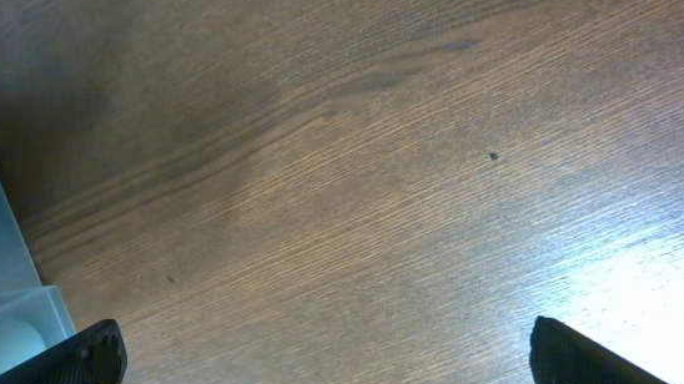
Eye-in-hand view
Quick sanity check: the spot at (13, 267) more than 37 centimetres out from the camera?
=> No
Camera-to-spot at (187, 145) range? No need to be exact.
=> Somewhere near 28 centimetres.
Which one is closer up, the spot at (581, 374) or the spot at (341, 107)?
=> The closer one is the spot at (581, 374).
